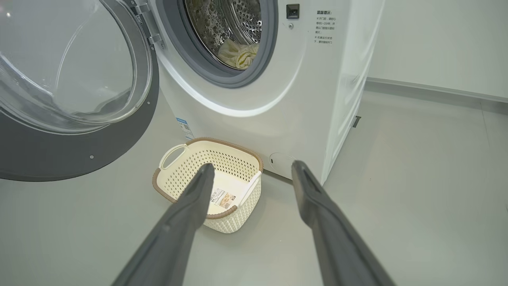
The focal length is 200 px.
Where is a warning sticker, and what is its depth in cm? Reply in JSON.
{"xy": [325, 19], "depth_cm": 28.1}
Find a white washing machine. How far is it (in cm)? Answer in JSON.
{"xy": [260, 74], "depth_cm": 43.5}
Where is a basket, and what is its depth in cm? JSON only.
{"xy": [237, 163], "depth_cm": 62.5}
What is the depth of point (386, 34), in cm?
75.4
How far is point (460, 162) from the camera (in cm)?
59.9
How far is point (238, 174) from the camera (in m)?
0.655
